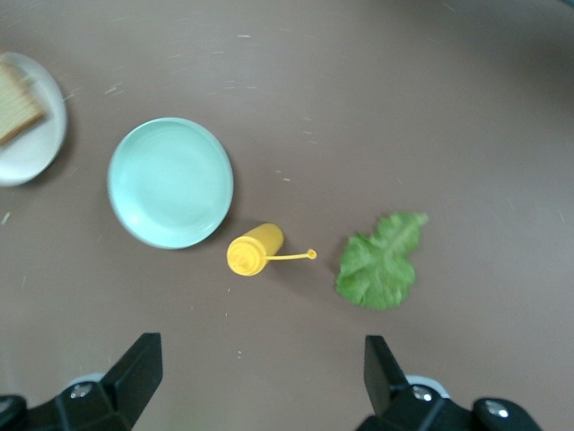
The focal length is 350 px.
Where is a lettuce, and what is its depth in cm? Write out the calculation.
Position in the image: (380, 263)
Edges: (369, 307), (388, 215)
Apparent size = sqrt((388 - 369)**2 + (307 - 215)**2) = 94 px
Real size ~ 14.1 cm
Depth = focal length * real size / apparent size = 350 * 14.1 / 94 = 52.5 cm
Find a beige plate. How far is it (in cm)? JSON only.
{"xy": [31, 135], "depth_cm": 57.9}
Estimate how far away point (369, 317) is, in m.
0.53
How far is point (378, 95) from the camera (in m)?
0.49
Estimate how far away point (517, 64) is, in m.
0.46
